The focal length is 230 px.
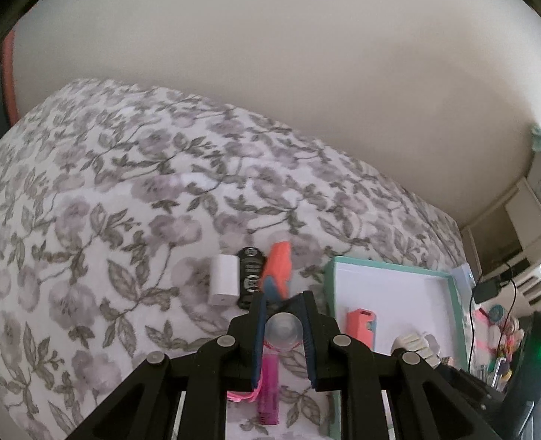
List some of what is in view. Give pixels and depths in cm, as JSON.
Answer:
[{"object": "bed", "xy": [94, 214], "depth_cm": 23.4}]

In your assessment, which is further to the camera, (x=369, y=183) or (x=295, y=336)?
(x=369, y=183)

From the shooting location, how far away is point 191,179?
0.306 metres

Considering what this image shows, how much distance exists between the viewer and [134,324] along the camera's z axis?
0.187m

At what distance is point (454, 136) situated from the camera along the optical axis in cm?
39.6

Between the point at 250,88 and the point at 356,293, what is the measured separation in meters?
0.463

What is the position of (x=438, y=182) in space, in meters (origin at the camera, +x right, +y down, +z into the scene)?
(0.460, -0.115, 0.500)

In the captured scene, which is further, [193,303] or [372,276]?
[372,276]

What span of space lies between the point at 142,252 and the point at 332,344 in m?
0.238

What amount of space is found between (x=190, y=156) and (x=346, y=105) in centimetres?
34.3

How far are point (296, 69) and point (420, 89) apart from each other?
0.271 m

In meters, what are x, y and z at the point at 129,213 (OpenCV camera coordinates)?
(-0.181, -0.012, 0.254)

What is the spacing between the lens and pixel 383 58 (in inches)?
13.27

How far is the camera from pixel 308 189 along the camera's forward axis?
14.77 inches

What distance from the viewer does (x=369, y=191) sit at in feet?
1.408

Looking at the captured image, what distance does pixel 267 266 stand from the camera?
232 mm

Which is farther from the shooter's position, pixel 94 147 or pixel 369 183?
pixel 369 183

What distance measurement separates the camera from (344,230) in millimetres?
342
